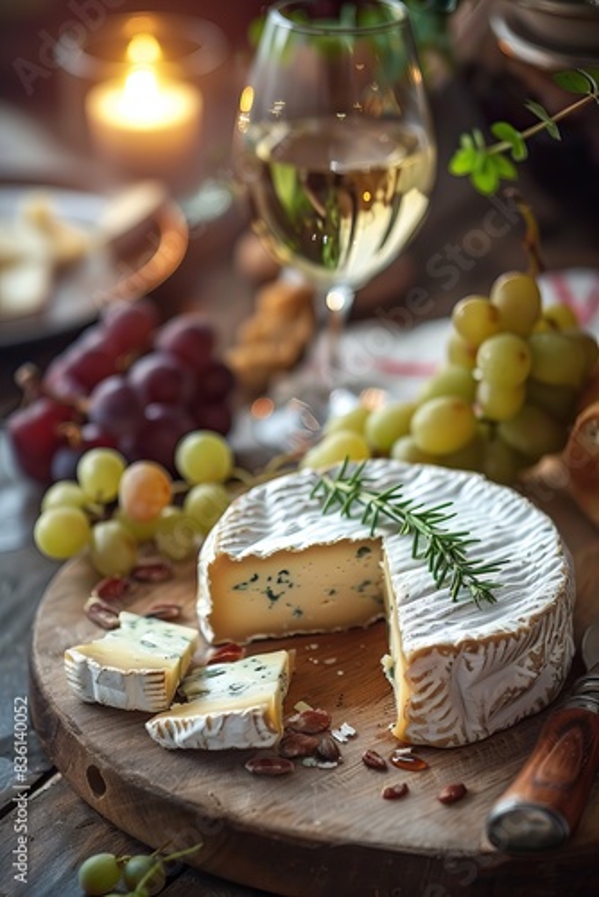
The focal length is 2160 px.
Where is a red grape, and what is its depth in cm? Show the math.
Location: (38, 436)
Edge pixels: (29, 476), (45, 399)
Apparent span = √((45 - 29)² + (476 - 399)²) = 79 px
Real span ≈ 2.8 cm
Distance = focal length · real span / apparent span = 2160 · 2.8 / 79 = 76.6 cm
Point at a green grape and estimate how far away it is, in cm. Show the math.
Location: (533, 433)
Edge pixels: (497, 426), (564, 440)
Apparent span = √((564 - 497)² + (440 - 426)²) = 68 px
Real span ≈ 2.3 cm
Distance = focal length · real span / apparent span = 2160 · 2.3 / 68 = 73.1 cm
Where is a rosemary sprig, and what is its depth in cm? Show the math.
Location: (416, 528)
Edge pixels: (321, 474), (499, 587)
Apparent span = √((499 - 321)² + (587 - 474)²) = 211 px
Real span ≈ 6.4 cm
Distance = focal length · real span / apparent span = 2160 · 6.4 / 211 = 65.5 cm
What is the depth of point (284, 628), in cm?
68.3
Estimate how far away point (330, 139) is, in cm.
77.2
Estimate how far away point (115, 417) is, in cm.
76.6
